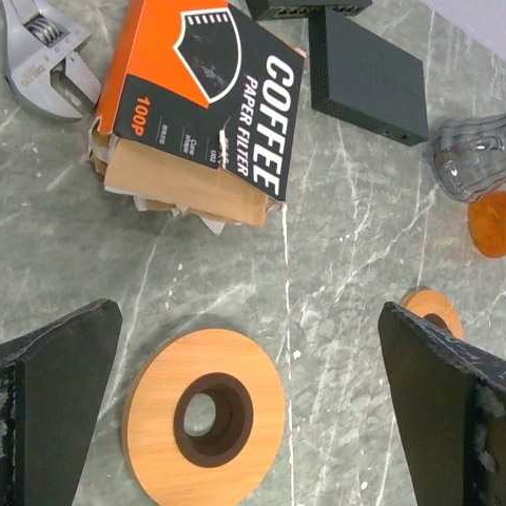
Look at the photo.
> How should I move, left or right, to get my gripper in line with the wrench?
left
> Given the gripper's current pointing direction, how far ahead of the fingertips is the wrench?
around 182 mm
